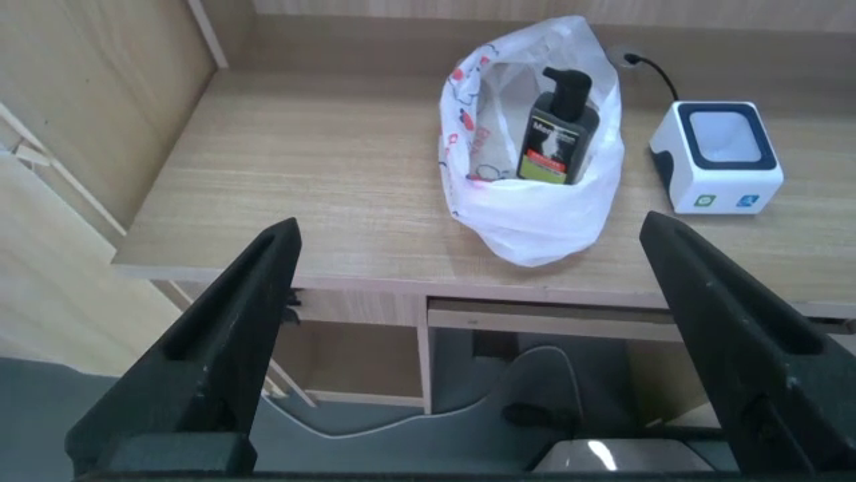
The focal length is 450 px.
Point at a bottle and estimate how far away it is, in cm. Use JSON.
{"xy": [563, 122], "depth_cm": 42.1}
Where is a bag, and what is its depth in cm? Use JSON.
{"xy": [537, 220], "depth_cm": 40.0}
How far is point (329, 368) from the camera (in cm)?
97.9
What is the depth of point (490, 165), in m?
0.518
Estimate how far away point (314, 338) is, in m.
1.003
